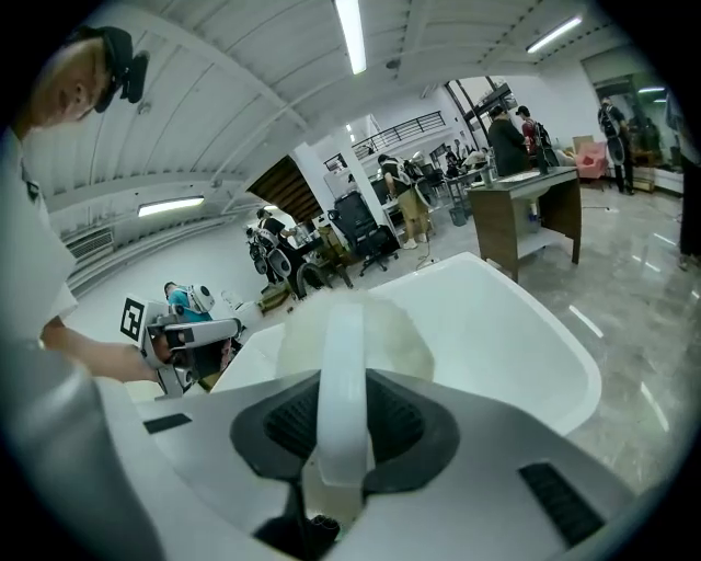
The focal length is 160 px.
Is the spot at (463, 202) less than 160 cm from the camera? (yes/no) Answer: no
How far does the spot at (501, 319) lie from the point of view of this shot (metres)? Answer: 0.405 m.
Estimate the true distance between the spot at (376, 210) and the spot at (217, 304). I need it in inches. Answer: Roughly 147.1 in in a straight line.
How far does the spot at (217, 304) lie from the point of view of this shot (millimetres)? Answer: Approximately 2954 mm.
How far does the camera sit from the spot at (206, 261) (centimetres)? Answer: The camera is 299.7 cm from the spot at (206, 261).
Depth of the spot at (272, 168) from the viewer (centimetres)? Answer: I'd estimate 303.7 cm.
